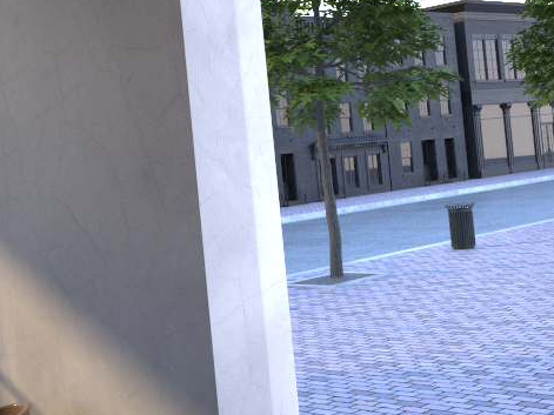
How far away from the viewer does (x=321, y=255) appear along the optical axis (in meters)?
20.6

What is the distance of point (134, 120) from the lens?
489 centimetres

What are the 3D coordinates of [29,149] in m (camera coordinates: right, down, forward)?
(-1.33, -0.31, 5.57)

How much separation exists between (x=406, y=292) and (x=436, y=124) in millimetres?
31680

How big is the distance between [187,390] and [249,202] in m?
0.90

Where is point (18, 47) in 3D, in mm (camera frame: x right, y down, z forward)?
(-1394, -861, 5552)

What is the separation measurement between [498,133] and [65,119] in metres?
43.9

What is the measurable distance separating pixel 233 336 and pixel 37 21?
1.99 meters

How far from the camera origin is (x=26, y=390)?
5819mm

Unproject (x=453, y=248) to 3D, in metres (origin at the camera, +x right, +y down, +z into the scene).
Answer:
(3.09, 0.71, 18.40)

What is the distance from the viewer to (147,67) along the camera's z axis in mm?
4786

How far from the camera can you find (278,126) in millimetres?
37915

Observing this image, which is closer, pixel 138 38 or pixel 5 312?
pixel 138 38

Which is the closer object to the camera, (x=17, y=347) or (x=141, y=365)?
(x=141, y=365)

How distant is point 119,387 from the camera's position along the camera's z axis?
519cm

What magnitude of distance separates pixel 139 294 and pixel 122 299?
14 centimetres

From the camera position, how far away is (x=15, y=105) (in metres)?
5.62

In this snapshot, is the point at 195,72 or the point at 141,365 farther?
the point at 141,365

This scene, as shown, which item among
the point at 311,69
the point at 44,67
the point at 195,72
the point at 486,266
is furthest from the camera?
the point at 311,69

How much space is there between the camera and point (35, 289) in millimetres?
5651

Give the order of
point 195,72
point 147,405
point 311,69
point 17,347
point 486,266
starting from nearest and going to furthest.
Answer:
1. point 195,72
2. point 147,405
3. point 17,347
4. point 486,266
5. point 311,69

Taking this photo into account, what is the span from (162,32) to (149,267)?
1104 mm

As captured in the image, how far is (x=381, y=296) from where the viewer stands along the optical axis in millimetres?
13534
